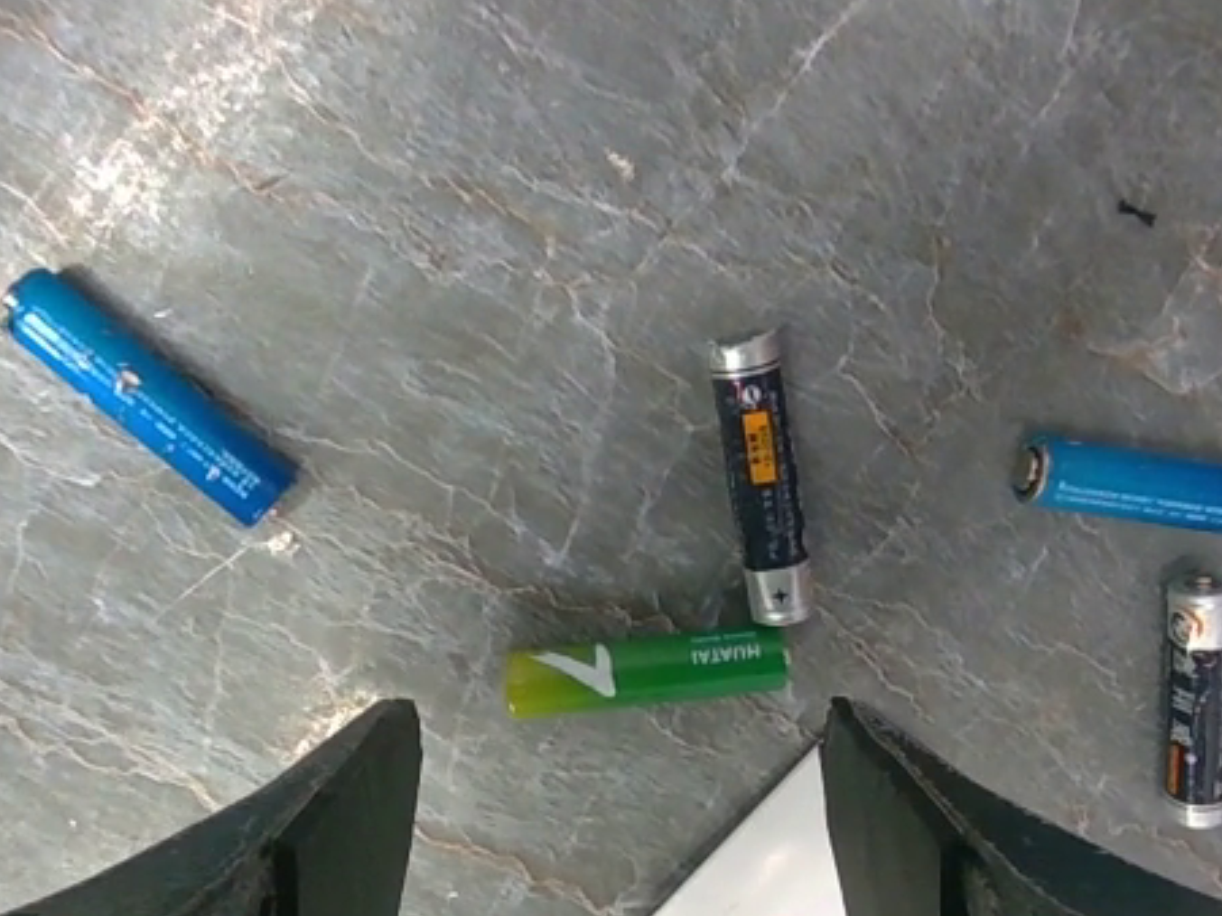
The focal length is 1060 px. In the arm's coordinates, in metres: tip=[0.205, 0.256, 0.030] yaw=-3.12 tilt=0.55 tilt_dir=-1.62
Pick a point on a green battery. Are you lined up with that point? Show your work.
Green battery: pixel (676, 668)
Where the gripper would land: (612, 686)
Gap right in the picture ≈ 0.009 m
Gap up in the picture ≈ 0.003 m
Picture right, in the arm's axes = (cos(yaw), sin(yaw)) = (cos(-3.12), sin(-3.12)) = (-1.000, -0.022)
Picture up, in the arm's axes = (-sin(yaw), cos(yaw)) = (0.022, -1.000)
Move = gap right · picture right + gap up · picture up = 0.009 · (-1.000, -0.022) + 0.003 · (0.022, -1.000) = (-0.009, -0.003) m
New position = tip + move = (0.205, 0.256) + (-0.009, -0.003) = (0.196, 0.253) m
Length of the move = √((-0.009)² + (-0.003)²) = 0.009 m
Lined up (within 0.02 m)? 0.009 < 0.02, so yes
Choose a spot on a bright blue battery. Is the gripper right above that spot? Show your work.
Bright blue battery: pixel (50, 315)
Where the gripper would land: (612, 686)
Gap right in the picture ≈ -0.073 m
Gap up in the picture ≈ 0.055 m
Picture right, in the arm's axes = (cos(yaw), sin(yaw)) = (cos(-3.12), sin(-3.12)) = (-1.000, -0.022)
Picture up, in the arm's axes = (-sin(yaw), cos(yaw)) = (0.022, -1.000)
Move = gap right · picture right + gap up · picture up = -0.073 · (-1.000, -0.022) + 0.055 · (0.022, -1.000) = (0.074, -0.053) m
New position = tip + move = (0.205, 0.256) + (0.074, -0.053) = (0.279, 0.203) m
Length of the move = √(0.074² + (-0.053)²) = 0.091 m
Lined up (within 0.02 m)? 0.091 ≥ 0.02, so no
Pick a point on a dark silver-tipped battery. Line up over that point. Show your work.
Dark silver-tipped battery: pixel (749, 364)
Where the gripper would land: (612, 686)
Gap right in the picture ≈ 0.019 m
Gap up in the picture ≈ 0.048 m
Picture right, in the arm's axes = (cos(yaw), sin(yaw)) = (cos(-3.12), sin(-3.12)) = (-1.000, -0.022)
Picture up, in the arm's axes = (-sin(yaw), cos(yaw)) = (0.022, -1.000)
Move = gap right · picture right + gap up · picture up = 0.019 · (-1.000, -0.022) + 0.048 · (0.022, -1.000) = (-0.018, -0.048) m
New position = tip + move = (0.205, 0.256) + (-0.018, -0.048) = (0.187, 0.208) m
Length of the move = √((-0.018)² + (-0.048)²) = 0.051 m
Lined up before moving (within 0.02 m)? 0.051 ≥ 0.02, so no
